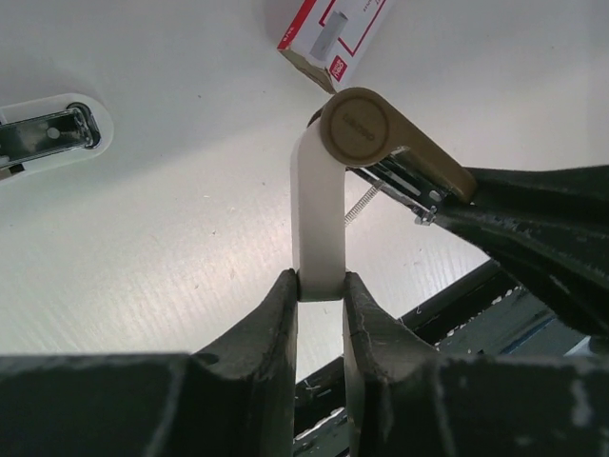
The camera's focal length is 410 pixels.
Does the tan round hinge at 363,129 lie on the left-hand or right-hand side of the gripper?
Right.

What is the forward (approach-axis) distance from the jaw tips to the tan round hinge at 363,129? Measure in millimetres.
Roughly 29 mm.

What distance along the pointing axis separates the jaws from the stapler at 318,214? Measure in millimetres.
Roughly 8 mm.

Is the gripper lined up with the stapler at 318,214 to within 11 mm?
Nope.

